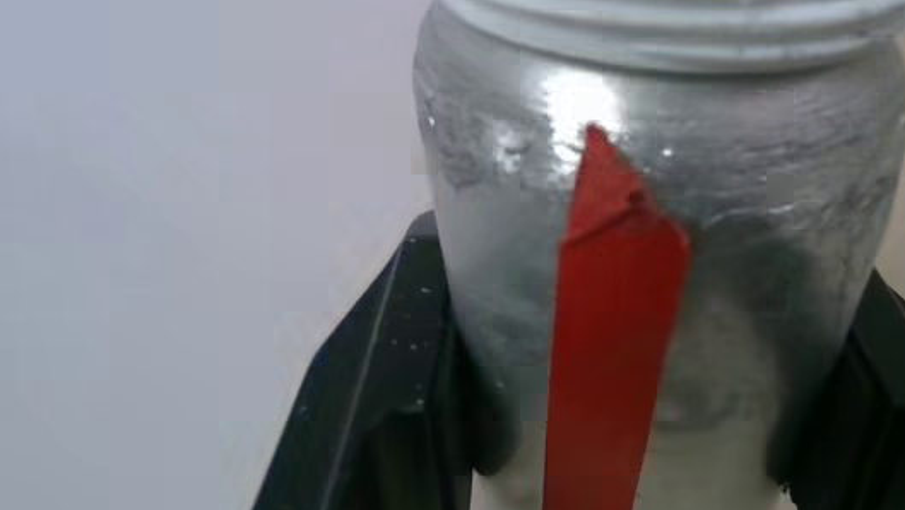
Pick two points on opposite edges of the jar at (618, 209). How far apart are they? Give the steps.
True size ≈ 4.1 cm
Edge pixels: (434, 203), (889, 218)
Apparent size = √((889 - 434)² + (218 - 203)²) = 455 px
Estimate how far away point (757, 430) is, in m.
0.065
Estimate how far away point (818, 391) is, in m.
0.067
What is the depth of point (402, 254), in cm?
7.2
